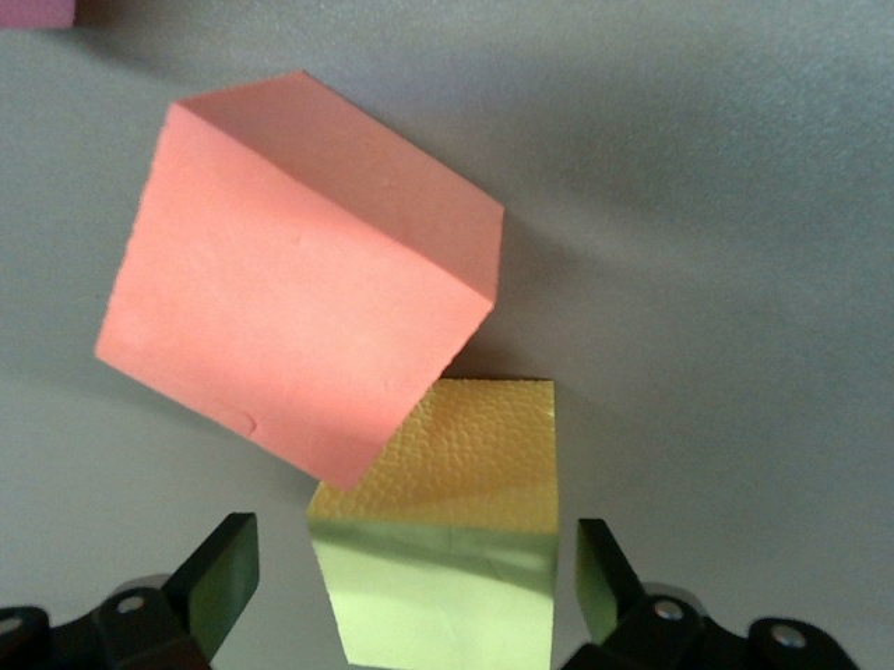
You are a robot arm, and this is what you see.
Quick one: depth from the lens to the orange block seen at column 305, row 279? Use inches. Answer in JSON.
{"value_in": 3.8}

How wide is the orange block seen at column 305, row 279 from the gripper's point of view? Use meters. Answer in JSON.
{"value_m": 0.060}

